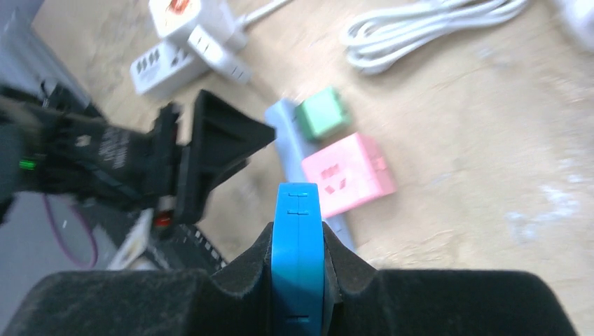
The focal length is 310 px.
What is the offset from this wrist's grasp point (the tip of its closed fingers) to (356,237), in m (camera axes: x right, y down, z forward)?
(0.058, 0.043, 0.173)

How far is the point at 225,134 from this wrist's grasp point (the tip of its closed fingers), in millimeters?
120

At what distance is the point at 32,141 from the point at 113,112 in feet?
0.996

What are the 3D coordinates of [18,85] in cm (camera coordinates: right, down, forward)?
(-49.1, -15.1, 52.0)

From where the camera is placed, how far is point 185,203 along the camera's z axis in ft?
0.634

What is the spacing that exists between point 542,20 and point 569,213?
7.03 inches

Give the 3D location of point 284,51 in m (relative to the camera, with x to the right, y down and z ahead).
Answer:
(-0.022, -0.145, 0.365)

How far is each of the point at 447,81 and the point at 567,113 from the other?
0.105m

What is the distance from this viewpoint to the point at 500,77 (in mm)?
288

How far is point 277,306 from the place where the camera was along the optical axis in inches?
3.40

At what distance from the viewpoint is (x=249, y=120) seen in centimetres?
25.9

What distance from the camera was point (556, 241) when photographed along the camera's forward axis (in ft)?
0.868

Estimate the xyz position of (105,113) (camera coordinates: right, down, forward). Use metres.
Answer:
(-0.297, -0.089, 0.454)

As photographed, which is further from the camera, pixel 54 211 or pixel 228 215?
pixel 54 211

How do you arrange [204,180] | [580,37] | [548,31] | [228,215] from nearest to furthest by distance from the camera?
[204,180], [580,37], [548,31], [228,215]

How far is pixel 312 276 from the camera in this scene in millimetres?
88

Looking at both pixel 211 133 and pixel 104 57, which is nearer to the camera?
pixel 211 133

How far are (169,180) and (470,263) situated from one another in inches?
10.75

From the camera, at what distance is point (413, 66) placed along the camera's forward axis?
315 mm

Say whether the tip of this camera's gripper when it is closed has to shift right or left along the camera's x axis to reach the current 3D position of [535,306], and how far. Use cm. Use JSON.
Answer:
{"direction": "right", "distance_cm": 2.6}

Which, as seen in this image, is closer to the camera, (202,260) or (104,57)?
(202,260)

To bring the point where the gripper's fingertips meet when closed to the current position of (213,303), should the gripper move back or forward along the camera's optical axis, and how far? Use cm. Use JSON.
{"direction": "back", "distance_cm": 11.0}

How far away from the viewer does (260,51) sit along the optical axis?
37.5cm

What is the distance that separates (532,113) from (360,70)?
16.8 centimetres

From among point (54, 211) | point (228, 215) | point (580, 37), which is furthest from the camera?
point (54, 211)

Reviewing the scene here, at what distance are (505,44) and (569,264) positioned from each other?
20.8 centimetres

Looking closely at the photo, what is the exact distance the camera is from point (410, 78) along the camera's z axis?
0.315 m
